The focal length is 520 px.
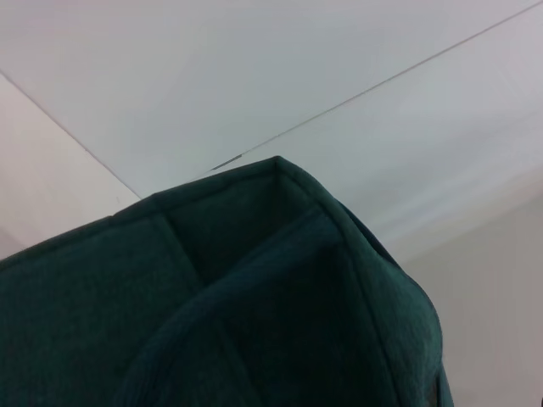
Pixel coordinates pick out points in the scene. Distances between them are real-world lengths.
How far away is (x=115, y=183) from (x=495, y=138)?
75.4cm

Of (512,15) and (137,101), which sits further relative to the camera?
(512,15)

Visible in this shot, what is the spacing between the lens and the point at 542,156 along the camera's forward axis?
1.263m

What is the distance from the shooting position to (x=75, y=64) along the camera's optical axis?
0.450m

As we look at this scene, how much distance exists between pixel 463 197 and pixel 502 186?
146mm

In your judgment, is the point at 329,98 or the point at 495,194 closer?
the point at 329,98

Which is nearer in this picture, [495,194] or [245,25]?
[245,25]

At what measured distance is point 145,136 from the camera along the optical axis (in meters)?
0.574

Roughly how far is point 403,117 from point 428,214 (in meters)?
0.564

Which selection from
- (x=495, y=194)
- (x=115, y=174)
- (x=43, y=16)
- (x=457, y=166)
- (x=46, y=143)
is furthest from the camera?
(x=495, y=194)

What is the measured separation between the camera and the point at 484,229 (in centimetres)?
164.8

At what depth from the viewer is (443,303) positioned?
161.0 cm

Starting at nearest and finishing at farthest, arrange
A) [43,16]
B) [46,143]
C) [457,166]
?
[43,16] < [46,143] < [457,166]

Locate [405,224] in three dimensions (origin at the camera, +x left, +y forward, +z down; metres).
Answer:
(-0.340, 1.268, 0.045)

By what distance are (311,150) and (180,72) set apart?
0.949 feet

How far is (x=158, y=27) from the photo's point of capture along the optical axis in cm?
44.8

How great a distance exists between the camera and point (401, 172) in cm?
96.8

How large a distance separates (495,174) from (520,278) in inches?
20.93

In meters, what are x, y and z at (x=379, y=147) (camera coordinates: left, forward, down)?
(-0.183, 0.833, -0.095)

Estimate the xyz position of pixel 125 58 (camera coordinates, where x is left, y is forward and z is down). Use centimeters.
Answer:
(12.5, 46.5, -13.2)

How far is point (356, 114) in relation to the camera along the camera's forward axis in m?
0.711

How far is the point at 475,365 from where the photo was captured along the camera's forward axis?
1562 mm

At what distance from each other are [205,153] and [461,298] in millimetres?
1229
